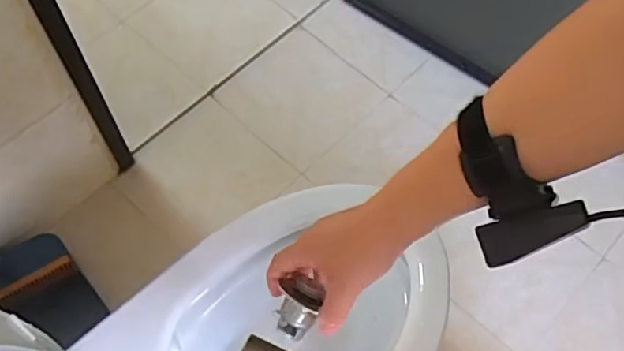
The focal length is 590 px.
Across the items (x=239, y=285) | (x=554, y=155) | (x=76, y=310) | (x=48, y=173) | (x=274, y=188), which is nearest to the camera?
(x=554, y=155)

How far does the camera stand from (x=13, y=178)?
110.6cm

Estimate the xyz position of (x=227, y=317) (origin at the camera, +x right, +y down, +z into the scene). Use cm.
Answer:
(-12.2, 20.7, 85.2)

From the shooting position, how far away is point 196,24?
1.516 meters

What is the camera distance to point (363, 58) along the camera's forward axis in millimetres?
1510

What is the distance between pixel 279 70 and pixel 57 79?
1.849 ft

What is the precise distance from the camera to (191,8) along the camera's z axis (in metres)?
1.541

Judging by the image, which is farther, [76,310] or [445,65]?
[445,65]

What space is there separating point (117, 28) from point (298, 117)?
0.472 meters

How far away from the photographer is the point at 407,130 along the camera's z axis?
1.404 metres

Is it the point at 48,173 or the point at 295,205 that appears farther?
the point at 48,173

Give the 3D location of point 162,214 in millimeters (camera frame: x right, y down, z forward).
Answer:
(-316, 85, 1272)

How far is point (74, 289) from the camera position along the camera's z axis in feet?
3.586

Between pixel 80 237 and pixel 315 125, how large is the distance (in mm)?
568

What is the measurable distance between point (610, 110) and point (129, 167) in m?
1.129

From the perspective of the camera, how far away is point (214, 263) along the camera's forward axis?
2.671 feet

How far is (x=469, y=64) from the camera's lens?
4.890 feet

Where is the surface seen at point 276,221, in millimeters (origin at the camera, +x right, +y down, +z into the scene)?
(-49, 66, 842)

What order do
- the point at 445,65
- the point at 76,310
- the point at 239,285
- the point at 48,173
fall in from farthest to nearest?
1. the point at 445,65
2. the point at 48,173
3. the point at 76,310
4. the point at 239,285

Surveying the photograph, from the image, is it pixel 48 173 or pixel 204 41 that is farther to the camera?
pixel 204 41

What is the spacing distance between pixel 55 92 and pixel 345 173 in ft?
1.954

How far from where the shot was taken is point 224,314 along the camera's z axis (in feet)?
2.779

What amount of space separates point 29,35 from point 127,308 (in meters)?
0.468
